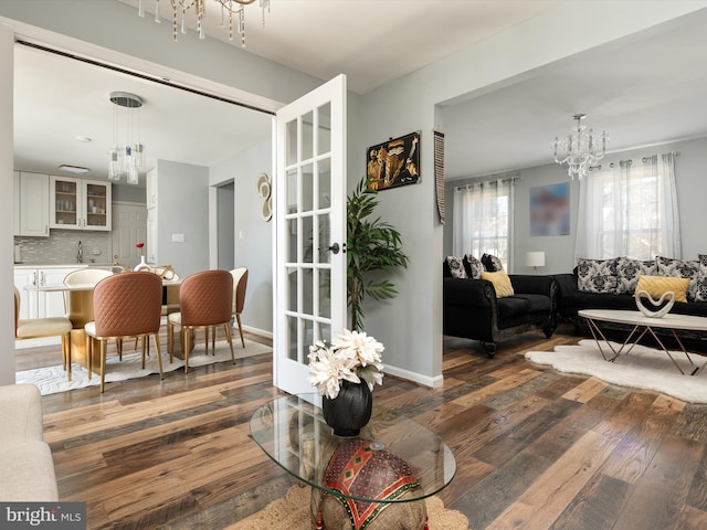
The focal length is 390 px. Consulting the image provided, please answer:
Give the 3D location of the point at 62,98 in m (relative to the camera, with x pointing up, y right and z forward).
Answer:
(1.60, -2.80, 3.74)

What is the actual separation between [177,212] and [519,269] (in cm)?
583

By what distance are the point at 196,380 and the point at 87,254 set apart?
5.21 m

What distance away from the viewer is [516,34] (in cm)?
251

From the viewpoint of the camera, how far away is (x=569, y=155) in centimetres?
455

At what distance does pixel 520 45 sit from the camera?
2.49 m

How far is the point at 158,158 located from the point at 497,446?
5.93 meters

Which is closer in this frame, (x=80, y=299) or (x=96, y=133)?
(x=80, y=299)

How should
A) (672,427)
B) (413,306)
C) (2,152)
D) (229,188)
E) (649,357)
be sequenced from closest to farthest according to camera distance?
(2,152), (672,427), (413,306), (649,357), (229,188)

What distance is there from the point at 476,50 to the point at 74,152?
5504 millimetres

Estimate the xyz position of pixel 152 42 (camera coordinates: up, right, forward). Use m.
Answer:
(1.36, -1.22, 2.37)

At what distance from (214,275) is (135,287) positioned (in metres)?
0.69

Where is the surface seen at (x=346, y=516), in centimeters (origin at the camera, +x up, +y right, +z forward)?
(-74, -2, 114)

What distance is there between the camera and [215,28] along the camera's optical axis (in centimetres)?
255

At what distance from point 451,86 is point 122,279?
284 centimetres

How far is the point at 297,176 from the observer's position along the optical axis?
2.86m

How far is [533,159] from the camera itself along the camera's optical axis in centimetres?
632

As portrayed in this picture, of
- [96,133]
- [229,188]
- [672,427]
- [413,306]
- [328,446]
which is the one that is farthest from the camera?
[229,188]

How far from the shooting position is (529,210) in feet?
22.1

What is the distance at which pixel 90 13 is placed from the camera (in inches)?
84.3

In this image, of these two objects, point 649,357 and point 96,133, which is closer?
point 649,357

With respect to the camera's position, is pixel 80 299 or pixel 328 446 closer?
pixel 328 446

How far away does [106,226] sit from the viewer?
6.92 meters
